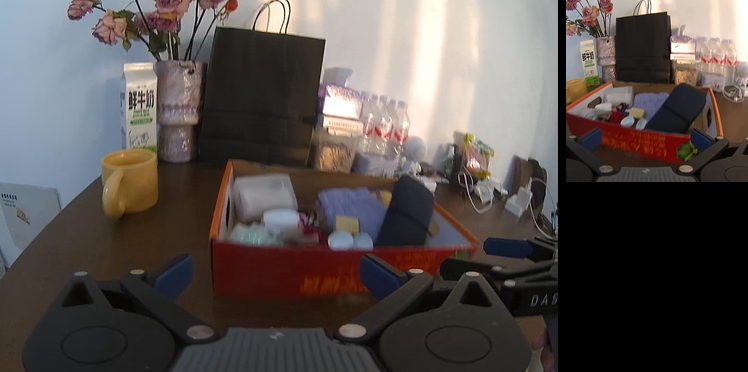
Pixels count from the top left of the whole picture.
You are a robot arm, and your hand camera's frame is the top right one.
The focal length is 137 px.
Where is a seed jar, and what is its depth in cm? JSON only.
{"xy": [685, 74], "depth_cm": 55.0}
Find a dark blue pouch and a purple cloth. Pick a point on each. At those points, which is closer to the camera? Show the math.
Dark blue pouch: pixel (679, 109), depth ≈ 25.6 cm
Purple cloth: pixel (651, 104), depth ≈ 31.6 cm
Depths: 25.6 < 31.6
Answer: dark blue pouch
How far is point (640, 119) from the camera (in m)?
0.291
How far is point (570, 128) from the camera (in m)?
0.288
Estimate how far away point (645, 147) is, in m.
0.223
